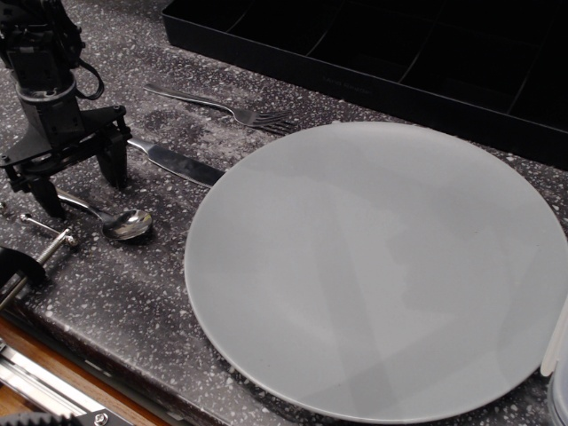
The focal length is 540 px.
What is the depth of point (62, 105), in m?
0.380
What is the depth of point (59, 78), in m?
0.361
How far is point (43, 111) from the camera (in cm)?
37.3
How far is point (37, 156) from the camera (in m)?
0.395
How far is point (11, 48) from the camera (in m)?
0.344
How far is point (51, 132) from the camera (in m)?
0.388
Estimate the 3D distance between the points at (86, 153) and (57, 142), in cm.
3.4
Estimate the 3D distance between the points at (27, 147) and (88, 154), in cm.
4.6
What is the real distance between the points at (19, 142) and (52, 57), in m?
0.085
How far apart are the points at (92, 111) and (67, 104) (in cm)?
4.5
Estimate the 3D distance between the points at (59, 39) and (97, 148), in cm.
10.9
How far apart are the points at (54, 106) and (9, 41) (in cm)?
4.8
